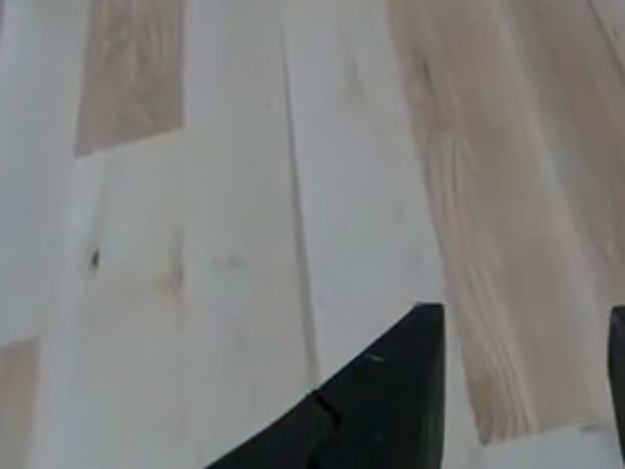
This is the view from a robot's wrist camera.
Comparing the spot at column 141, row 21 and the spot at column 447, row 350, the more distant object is the spot at column 141, row 21.
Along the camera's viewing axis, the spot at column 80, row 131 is 12.5 inches out.
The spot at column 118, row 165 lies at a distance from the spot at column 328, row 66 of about 3.5 inches.
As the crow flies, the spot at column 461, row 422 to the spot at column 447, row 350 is 0.9 inches.
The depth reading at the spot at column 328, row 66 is 11.4 inches.
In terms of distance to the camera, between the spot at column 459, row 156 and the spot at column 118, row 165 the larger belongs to the spot at column 118, row 165.
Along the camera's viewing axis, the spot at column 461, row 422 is 8.1 inches out.
